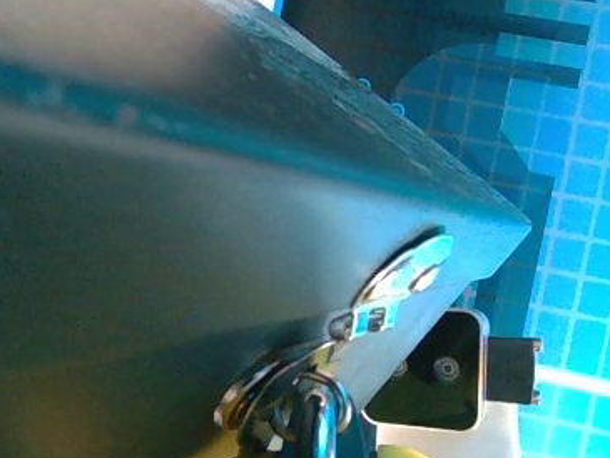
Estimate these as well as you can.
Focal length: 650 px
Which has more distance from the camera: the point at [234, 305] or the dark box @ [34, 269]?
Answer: the point at [234, 305]
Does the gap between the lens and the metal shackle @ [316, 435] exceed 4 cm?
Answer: yes
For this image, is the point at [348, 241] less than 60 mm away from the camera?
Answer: no
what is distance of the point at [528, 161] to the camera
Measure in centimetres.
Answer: about 64.2 cm
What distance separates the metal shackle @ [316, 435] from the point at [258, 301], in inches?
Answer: about 0.7 in
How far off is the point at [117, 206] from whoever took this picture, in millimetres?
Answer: about 47 mm
